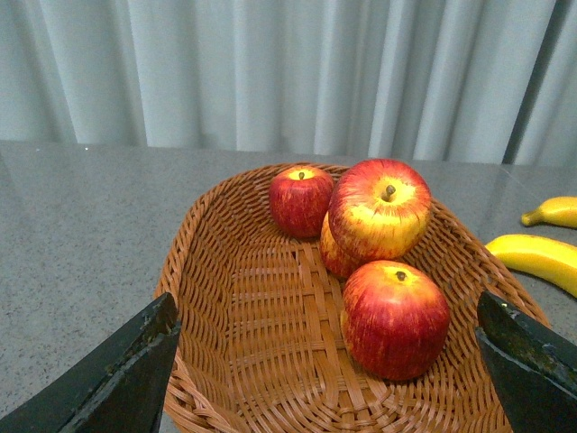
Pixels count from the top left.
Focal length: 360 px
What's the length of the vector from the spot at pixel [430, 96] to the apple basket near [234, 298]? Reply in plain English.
I'd say 49.5 centimeters.
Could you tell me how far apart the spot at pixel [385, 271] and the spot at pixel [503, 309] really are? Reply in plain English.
About 14.4 centimeters.
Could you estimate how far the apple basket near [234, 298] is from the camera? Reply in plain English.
It's roughly 29.9 centimeters from the lens.
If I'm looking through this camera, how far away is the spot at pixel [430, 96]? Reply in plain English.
I'd say 60.0 centimeters.
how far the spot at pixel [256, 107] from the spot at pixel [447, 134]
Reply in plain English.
Roughly 34.4 centimeters.
